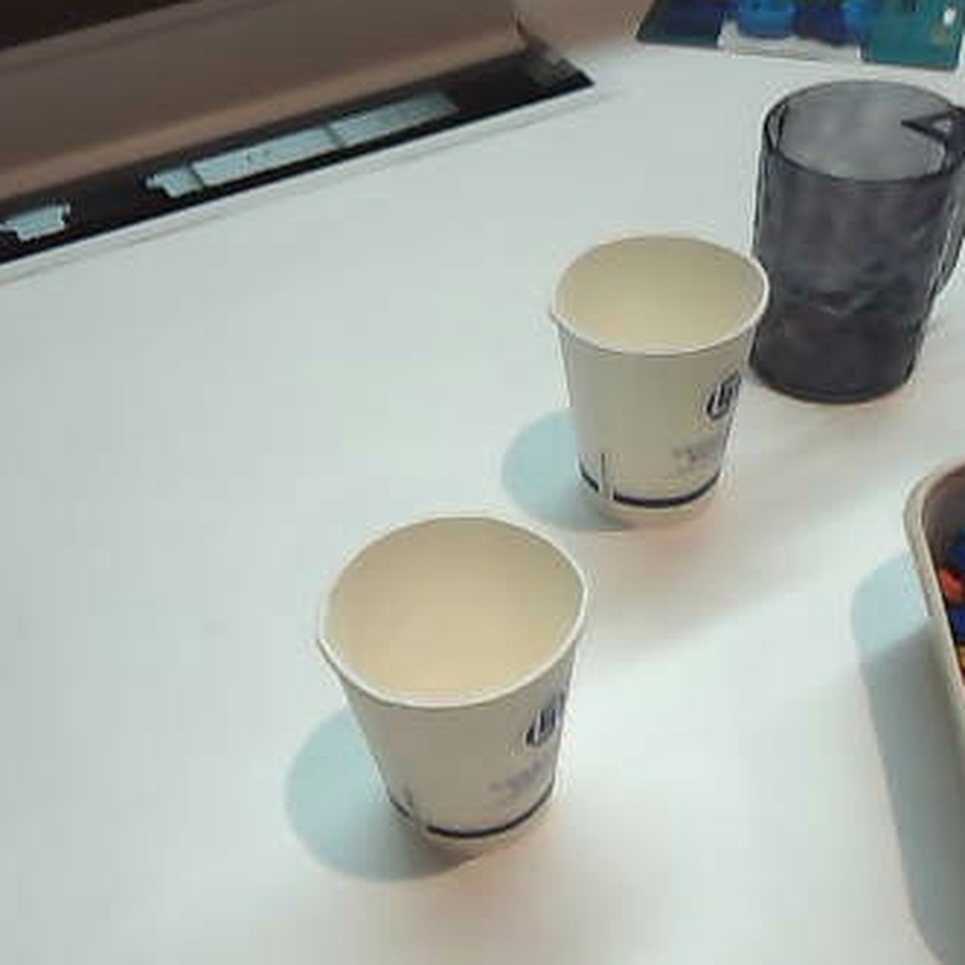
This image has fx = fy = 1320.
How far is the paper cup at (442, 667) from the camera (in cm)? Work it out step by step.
True size ≈ 9.4 cm
Edge pixels: (414, 825), (470, 519)
Size in the image = √((470 − 414)² + (825 − 519)²) = 311 px
Distance = focal length × true size / size in the image = 1320 × 9.4 / 311 = 39.9 cm
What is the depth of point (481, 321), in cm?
59.2
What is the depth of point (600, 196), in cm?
65.6
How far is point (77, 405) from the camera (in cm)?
56.7
